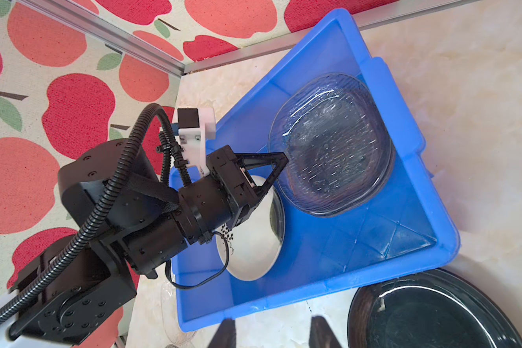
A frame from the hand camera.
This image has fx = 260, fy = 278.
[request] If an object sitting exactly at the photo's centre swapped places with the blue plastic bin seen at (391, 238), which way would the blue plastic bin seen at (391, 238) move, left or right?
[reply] left
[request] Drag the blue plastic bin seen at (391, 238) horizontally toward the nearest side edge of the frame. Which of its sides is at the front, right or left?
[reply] right
